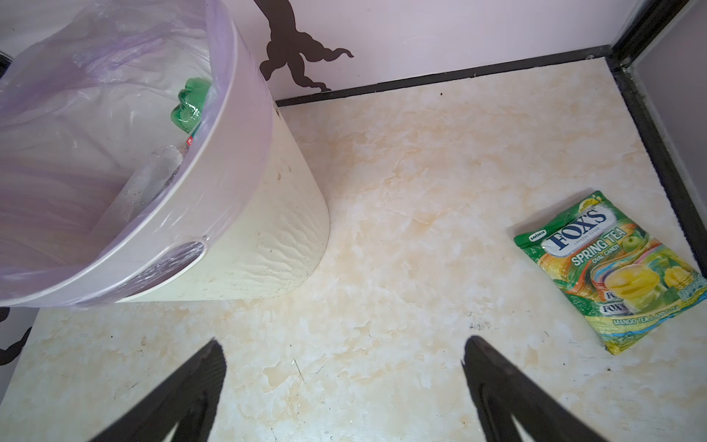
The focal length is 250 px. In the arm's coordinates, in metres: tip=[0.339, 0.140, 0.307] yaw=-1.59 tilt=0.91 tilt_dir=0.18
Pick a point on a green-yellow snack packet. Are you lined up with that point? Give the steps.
Green-yellow snack packet: at (624, 280)
Going straight down, the gripper lands at: (390, 334)
Error right in the image ~ 0.285 m
Error up in the image ~ 0.055 m
Image right, in the arm's axes = (cos(yaw), sin(yaw)) = (cos(-1.59), sin(-1.59)) = (-0.019, -1.000)
Image up, in the arm's axes = (-sin(yaw), cos(yaw)) = (1.000, -0.019)
Move = error right * image right + error up * image up = 0.285 * (-0.019, -1.000) + 0.055 * (1.000, -0.019) = (0.050, -0.286) m
New position = tip + move = (0.339, 0.140) + (0.050, -0.286) = (0.389, -0.146) m
Length of the move = sqrt(0.050**2 + (-0.286)**2) = 0.290 m
Lined up (within 0.02 m)? 0.290 >= 0.02, so no
